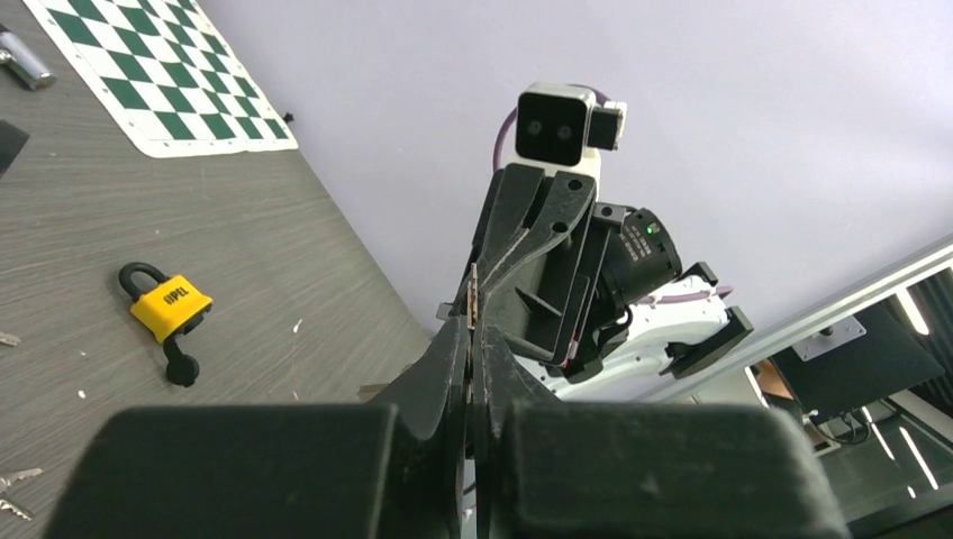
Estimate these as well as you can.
Prompt: Tell me the sideways offset of the yellow padlock at pixel (170,308) relative to the end effector. A rough figure will do. Write numbers in words.
Response: twenty-three centimetres to the left

Prompt: Forward gap along the tool axis between gripper tips and the yellow padlock at pixel (170,308)? A rough figure will do. Write numbers in words.
Response: thirteen centimetres

